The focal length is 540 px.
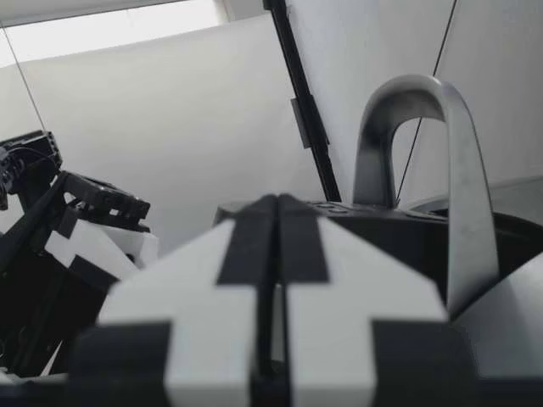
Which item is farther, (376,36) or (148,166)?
(148,166)

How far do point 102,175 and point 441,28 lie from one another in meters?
0.56

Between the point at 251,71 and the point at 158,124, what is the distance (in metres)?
0.17

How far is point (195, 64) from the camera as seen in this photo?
2.782 ft

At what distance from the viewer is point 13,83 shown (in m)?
0.82

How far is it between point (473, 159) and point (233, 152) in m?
0.66

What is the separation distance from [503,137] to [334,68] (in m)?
0.31

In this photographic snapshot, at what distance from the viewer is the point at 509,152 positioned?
48.8 cm

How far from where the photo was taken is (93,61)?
0.83m

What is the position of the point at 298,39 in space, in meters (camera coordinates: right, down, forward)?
(0.044, -0.261, 0.820)

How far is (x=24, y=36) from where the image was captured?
7.152 feet

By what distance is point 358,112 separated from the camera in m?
0.71

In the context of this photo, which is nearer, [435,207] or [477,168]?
[477,168]

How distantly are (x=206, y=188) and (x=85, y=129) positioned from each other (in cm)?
20.8

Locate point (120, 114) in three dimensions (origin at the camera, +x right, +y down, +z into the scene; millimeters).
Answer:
(-231, -152, 842)

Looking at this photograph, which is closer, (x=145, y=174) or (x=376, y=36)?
(x=376, y=36)

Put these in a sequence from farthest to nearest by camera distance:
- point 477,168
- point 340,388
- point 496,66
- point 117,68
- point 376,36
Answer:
point 117,68, point 376,36, point 496,66, point 477,168, point 340,388

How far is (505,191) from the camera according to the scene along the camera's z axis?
1.074ft

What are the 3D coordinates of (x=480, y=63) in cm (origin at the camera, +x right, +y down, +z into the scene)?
(19.1, -13.4, 48.7)

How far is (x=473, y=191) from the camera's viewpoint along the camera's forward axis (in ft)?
0.74

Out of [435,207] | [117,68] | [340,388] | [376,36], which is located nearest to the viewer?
[340,388]

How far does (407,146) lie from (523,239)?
1.322 ft

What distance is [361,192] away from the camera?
1.032 ft
